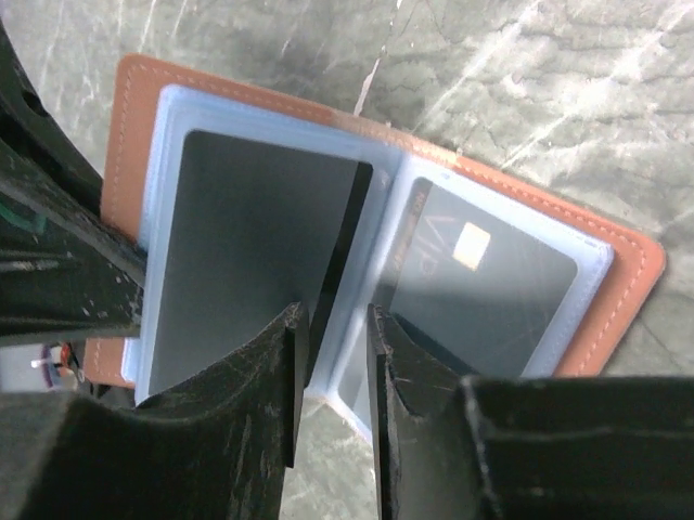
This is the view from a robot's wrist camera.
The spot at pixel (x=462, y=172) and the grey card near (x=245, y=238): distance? About 6.5cm.
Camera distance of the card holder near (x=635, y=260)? About 10.5cm.
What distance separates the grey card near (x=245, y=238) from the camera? About 13.6cm.
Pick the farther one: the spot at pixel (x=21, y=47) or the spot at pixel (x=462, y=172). The spot at pixel (x=21, y=47).
